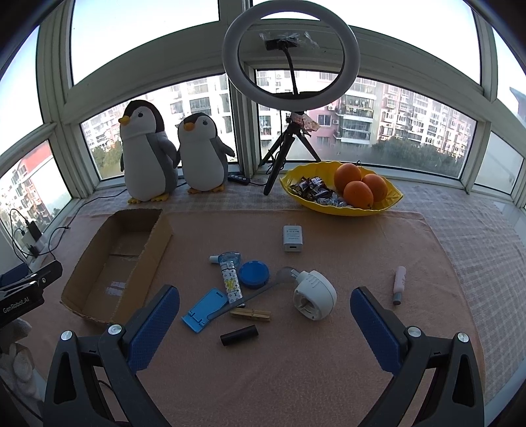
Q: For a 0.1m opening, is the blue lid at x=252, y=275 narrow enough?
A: yes
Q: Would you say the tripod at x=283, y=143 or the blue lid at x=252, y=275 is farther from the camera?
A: tripod
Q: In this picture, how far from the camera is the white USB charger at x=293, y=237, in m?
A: 0.364
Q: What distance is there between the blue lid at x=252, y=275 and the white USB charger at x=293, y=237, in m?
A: 0.101
